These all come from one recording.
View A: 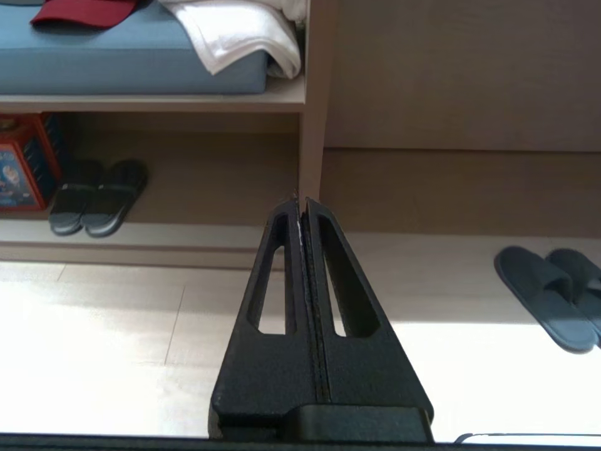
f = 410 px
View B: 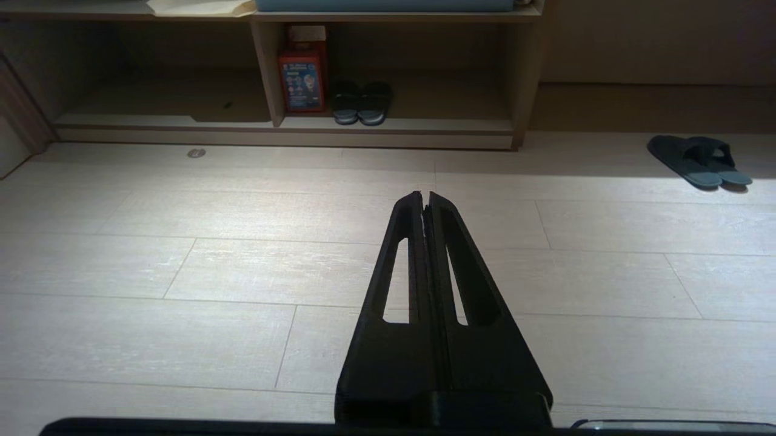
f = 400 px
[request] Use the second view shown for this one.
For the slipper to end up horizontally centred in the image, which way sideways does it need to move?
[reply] Left.
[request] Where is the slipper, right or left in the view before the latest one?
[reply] Right.
